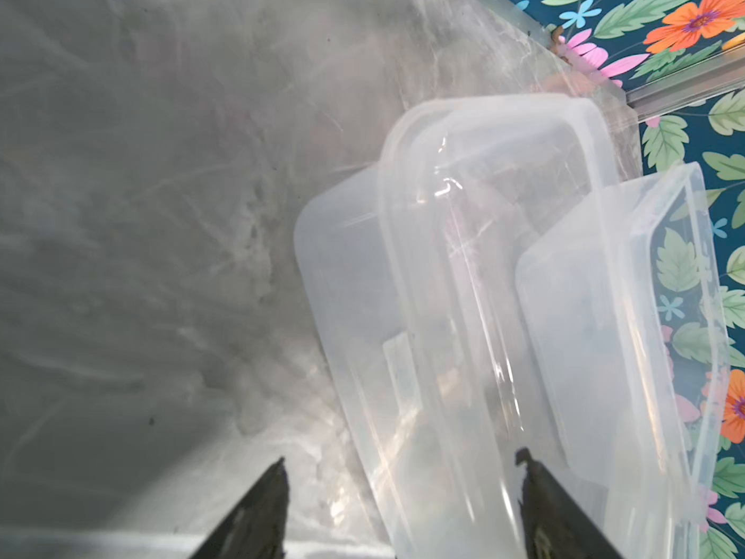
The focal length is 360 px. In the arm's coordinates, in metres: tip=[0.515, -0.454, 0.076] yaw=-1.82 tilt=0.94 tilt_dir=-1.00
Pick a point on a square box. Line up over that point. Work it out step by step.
Square box: at (631, 309)
Where the gripper would land: (323, 444)
Offset right in the image ≈ 0.116 m
Offset up in the image ≈ 0.047 m
Image right, in the arm's axes = (cos(yaw), sin(yaw)) = (cos(-1.82), sin(-1.82)) = (-0.247, -0.969)
Image up, in the arm's axes = (-sin(yaw), cos(yaw)) = (0.969, -0.247)
Move = offset right · image right + offset up · image up = 0.116 · (-0.247, -0.969) + 0.047 · (0.969, -0.247) = (0.017, -0.124) m
Goal = tip + move = (0.515, -0.454) + (0.017, -0.124) = (0.532, -0.578) m
Distance to move = √(0.017² + (-0.124)²) = 0.125 m
Lined up already (within 0.02 m)? 0.125 ≥ 0.02, so no
